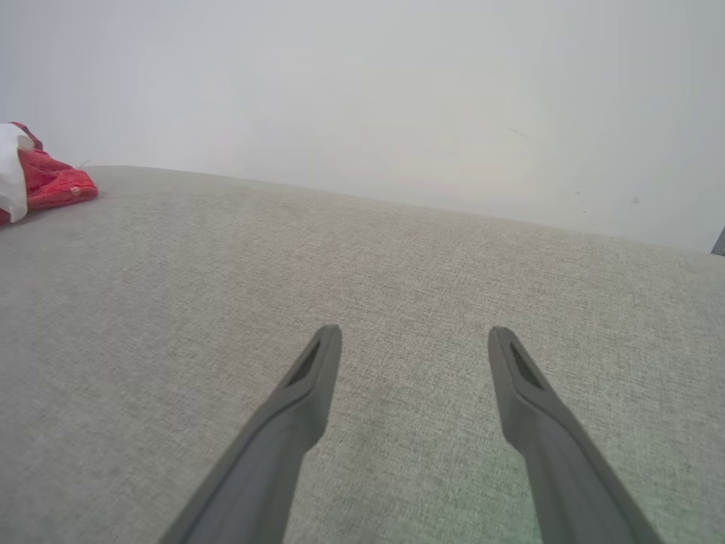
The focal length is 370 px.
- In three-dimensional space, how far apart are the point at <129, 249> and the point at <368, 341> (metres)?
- ~0.199 metres
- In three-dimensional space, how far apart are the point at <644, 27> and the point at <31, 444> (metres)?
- ~0.517 metres
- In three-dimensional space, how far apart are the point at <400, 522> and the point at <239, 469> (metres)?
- ~0.077 metres
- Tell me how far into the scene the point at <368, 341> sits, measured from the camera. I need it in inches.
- I'd say 7.1 inches.
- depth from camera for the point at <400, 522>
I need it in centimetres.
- Around 11.9 centimetres.
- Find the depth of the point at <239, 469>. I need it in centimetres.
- Estimated at 6.8 centimetres.
